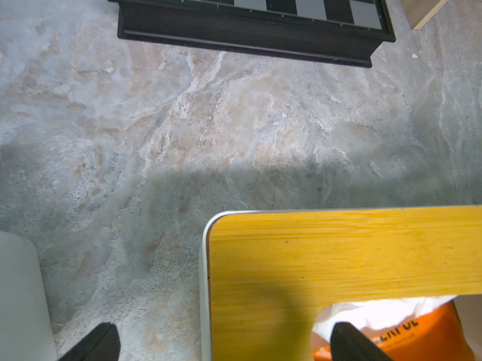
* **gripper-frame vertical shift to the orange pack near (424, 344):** Down: 30 mm.
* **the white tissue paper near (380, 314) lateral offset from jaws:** Right: 81 mm.
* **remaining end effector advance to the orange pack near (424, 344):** 16 mm.
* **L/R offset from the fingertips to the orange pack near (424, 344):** Right: 109 mm.
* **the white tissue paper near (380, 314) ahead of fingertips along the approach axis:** 19 mm.
